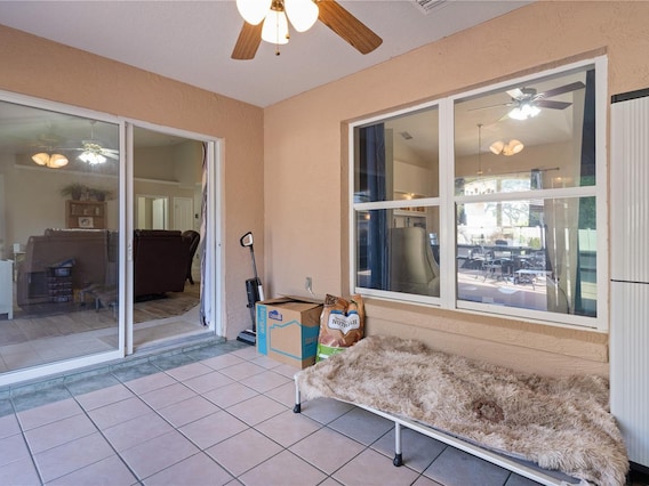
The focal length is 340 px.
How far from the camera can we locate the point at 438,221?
2.89 m

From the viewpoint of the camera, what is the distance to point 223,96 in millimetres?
3819

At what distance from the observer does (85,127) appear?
9.93 ft

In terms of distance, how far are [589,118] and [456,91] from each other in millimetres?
920

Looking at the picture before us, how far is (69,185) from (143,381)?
179cm

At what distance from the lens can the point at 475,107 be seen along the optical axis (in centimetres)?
270

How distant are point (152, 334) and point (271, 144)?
2.57 meters

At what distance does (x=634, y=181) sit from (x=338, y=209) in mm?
2256

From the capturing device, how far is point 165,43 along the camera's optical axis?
9.04 feet

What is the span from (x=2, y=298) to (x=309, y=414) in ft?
8.33

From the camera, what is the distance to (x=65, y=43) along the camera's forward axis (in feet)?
9.08

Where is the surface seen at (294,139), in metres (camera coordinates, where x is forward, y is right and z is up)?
(3.85, -0.34, 1.16)

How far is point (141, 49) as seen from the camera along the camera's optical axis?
2.84m

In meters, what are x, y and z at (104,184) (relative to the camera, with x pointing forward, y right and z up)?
(3.11, -1.99, 0.53)

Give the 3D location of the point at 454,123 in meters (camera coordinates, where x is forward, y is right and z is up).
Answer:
(2.78, 1.06, 0.98)

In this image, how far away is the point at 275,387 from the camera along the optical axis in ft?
8.93

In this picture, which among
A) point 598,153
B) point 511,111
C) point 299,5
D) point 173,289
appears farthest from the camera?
point 173,289

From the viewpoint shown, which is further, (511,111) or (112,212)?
(112,212)

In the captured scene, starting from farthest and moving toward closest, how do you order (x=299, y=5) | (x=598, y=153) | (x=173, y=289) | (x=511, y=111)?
(x=173, y=289)
(x=511, y=111)
(x=598, y=153)
(x=299, y=5)

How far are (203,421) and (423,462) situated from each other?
4.49 feet

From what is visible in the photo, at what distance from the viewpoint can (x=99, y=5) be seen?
2.28 meters

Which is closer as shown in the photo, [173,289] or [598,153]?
[598,153]

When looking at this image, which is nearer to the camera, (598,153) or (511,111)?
(598,153)
